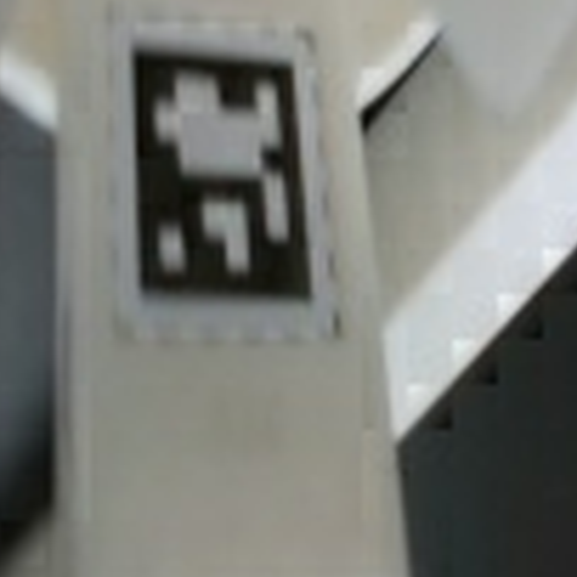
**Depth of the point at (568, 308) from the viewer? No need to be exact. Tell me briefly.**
It's roughly 233 mm from the lens.

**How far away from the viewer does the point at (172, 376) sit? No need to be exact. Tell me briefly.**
It's roughly 98 mm from the lens.

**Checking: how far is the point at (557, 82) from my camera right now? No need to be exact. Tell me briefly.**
Approximately 163 mm.

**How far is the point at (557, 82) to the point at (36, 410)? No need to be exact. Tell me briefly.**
125 mm or so.

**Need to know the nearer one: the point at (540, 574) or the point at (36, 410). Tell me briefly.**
Closer: the point at (36, 410)

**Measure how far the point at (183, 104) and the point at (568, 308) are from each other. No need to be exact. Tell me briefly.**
Close to 153 mm.

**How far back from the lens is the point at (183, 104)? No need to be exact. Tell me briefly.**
Somewhere near 108 mm.

